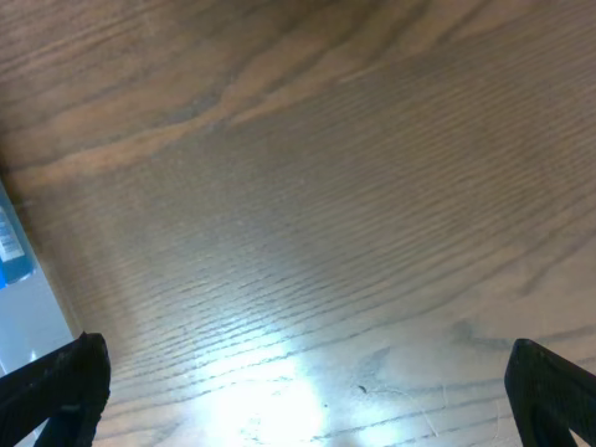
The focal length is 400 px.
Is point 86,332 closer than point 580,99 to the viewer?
No

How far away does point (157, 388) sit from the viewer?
0.290 metres

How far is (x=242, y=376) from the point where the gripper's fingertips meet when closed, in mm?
212

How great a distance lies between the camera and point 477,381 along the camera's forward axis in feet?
0.946

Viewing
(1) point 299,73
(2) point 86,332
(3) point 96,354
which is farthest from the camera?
(2) point 86,332

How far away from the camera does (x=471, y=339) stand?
11.17 inches

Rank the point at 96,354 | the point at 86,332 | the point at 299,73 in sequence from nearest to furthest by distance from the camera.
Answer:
the point at 96,354
the point at 299,73
the point at 86,332

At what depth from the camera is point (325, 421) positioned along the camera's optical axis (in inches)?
11.55

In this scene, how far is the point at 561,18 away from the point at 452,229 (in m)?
0.151

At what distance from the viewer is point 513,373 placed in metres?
0.092

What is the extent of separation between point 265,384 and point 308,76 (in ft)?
0.703

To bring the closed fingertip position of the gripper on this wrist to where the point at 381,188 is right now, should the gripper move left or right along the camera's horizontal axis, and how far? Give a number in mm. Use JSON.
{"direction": "right", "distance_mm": 54}

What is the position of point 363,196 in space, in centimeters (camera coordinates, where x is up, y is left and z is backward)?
(1.8, -4.4, -26.9)

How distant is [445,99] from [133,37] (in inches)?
8.03

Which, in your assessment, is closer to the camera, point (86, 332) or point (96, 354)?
point (96, 354)

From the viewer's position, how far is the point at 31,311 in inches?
11.07

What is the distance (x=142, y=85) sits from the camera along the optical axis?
26.0cm

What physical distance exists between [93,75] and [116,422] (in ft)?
0.798

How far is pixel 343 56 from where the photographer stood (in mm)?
256

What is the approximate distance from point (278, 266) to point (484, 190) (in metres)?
0.148

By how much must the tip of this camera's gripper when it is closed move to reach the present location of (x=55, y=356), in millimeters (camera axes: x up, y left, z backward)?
(8, 50, 15)

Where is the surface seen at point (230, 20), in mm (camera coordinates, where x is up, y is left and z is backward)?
(128, 43, -254)

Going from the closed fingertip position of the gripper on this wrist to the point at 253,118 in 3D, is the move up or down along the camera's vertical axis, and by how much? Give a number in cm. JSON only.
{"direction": "up", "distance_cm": 10.3}

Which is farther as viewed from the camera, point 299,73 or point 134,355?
point 134,355

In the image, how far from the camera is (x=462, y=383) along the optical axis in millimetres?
288

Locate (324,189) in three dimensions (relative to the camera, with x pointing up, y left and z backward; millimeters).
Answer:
(23, -18, -269)

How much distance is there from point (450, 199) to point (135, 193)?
211 millimetres
